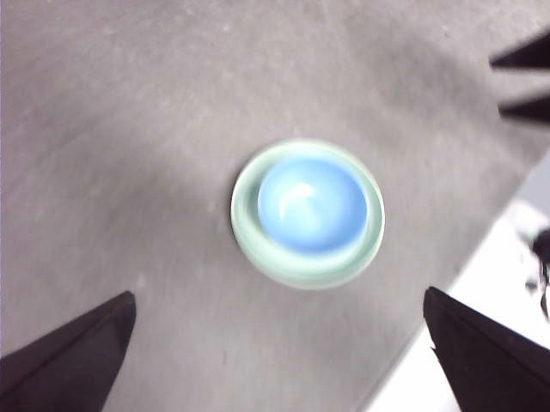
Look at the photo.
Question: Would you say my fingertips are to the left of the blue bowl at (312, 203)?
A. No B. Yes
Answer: B

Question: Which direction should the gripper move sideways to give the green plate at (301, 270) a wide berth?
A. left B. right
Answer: A

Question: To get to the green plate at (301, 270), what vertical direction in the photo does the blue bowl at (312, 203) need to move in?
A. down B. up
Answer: A

